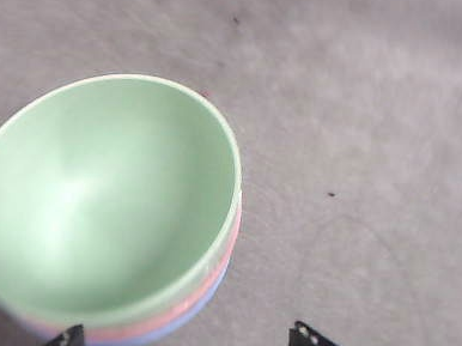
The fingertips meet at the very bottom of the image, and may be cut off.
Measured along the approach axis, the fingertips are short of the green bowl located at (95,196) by 230 millimeters.
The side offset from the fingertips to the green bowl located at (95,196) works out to 62 millimeters left.
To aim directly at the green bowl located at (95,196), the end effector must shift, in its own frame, down.
